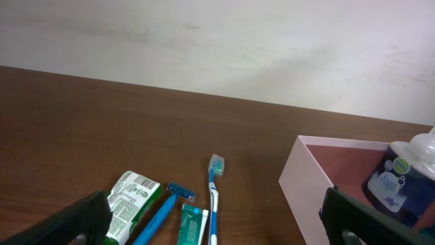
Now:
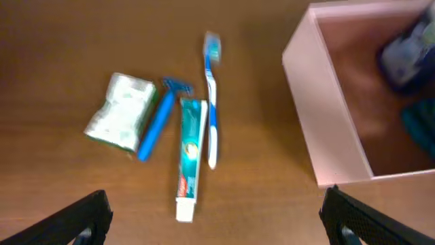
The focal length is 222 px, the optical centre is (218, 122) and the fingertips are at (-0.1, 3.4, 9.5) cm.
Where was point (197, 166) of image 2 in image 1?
out of view
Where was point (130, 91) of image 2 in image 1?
[137, 186]
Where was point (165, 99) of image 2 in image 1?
[167, 202]
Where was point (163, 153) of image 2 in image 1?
out of view
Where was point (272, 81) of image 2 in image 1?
[272, 201]
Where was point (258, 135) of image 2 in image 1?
out of view
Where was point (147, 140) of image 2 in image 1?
[140, 238]
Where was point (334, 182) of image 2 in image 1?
out of view
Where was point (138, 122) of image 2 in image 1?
[135, 215]
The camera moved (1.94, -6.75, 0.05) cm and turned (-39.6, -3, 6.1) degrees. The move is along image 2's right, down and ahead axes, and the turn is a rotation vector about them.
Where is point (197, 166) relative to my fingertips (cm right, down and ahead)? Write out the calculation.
Same point in image 1: out of view, so can't triangulate
Estimated depth ≈ 25.2 cm
Right of the camera = (x − centre x) × depth / focal length = (197 − 218) × 25.2 / 222 = -2.4 cm
Down from the camera = (y − centre y) × depth / focal length = (166 − 122) × 25.2 / 222 = 5.0 cm
From the fingertips = (right, down, depth) − fingertips = (-2.4, 5.0, 25.2) − (-0.1, 3.4, 9.5) = (-2.3, 1.6, 15.7) cm
If I closed now, would that point be between the fingertips? no
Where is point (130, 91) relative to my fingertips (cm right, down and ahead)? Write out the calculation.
Same point in image 1: (137, 186)
Lens distortion: small
Corrected for the turn = (137, 186) rotated by (39.6, 3, -6.1) degrees = (147, 34)
Disparity in y = 34 − 91 = -57 px
Pixels from centre = 34 − 122 = -88 px
Depth = (focal length × move down − pixels from centre × move ahead) / disparity = (222 × (-6.75) − (-88) × 0.05) / (-57) = (-1498.5 − (-4.4)) / (-57) = -1494.1 / (-57) = 26.2 cm
Right of the camera = (x − centre x) × depth / focal length = (130 − 218) × 26.2 / 222 = -10.4 cm
Down from the camera = (y − centre y) × depth / focal length = (91 − 122) × 26.2 / 222 = -3.7 cm
From the fingertips = (right, down, depth) − fingertips = (-10.4, -3.7, 26.2) − (-0.1, 3.4, 9.5) = (-10.3, -7.1, 16.7) cm
If I closed now, would that point be between the fingertips? no
